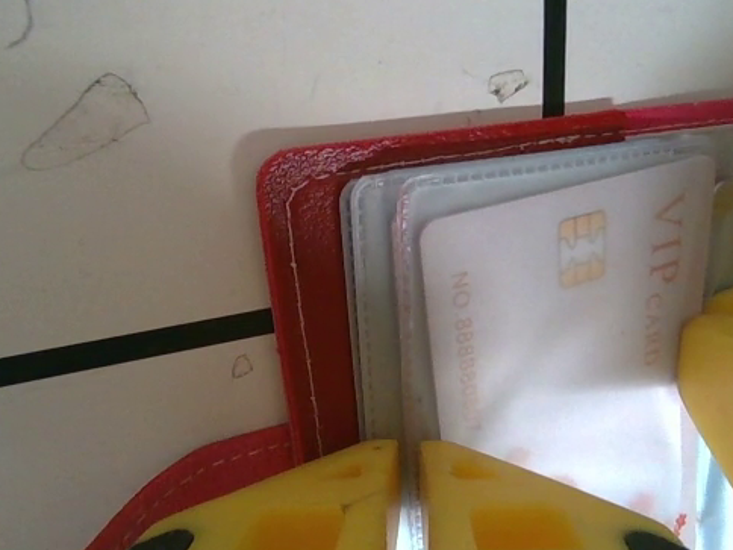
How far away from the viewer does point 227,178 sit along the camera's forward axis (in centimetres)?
7.9

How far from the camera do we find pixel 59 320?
79 mm

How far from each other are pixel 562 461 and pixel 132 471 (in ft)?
0.224

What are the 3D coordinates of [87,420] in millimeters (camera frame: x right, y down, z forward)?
(-38, 20, 84)

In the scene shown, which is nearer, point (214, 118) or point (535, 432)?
point (214, 118)

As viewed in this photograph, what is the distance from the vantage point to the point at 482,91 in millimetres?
86

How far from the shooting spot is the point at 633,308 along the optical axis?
3.80 inches

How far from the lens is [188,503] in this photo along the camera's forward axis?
8.9 centimetres

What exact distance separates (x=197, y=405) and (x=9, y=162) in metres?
0.040

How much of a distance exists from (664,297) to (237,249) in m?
0.070

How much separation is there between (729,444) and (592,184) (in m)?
0.046

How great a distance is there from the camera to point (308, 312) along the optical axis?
84mm

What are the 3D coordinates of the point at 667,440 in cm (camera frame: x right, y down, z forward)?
(5.6, 3.0, 10.8)

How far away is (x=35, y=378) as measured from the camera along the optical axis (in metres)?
0.080

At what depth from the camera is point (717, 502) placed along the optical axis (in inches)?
4.69

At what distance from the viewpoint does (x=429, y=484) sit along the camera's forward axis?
0.076 metres

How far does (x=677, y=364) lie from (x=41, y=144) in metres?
0.104

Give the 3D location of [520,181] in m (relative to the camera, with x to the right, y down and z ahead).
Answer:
(0.022, -0.014, 0.085)

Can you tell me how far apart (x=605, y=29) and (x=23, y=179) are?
83mm
